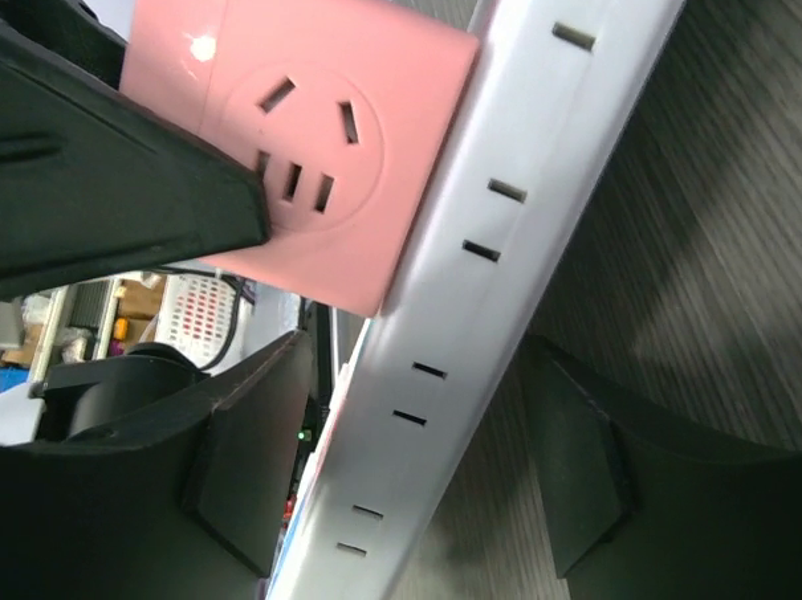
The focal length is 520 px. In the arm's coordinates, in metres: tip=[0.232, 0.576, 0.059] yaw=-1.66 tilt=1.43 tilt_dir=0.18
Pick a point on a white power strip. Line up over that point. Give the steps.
White power strip: pixel (575, 33)
Where the gripper would land: (522, 360)
Offset right in the image ~ 0.083 m
Offset up in the image ~ 0.033 m
Image right, in the arm's axes = (cos(yaw), sin(yaw)) = (cos(-1.66), sin(-1.66)) = (-0.089, -0.996)
Image up, in the arm's axes = (-sin(yaw), cos(yaw)) = (0.996, -0.089)
Move = offset right * image right + offset up * image up = 0.083 * (-0.089, -0.996) + 0.033 * (0.996, -0.089) = (0.025, -0.086) m
New position = tip + move = (0.232, 0.576) + (0.025, -0.086) = (0.257, 0.490) m
Distance to move = sqrt(0.025**2 + (-0.086)**2) = 0.090 m
Lined up before moving (within 0.02 m)? 0.090 >= 0.02, so no
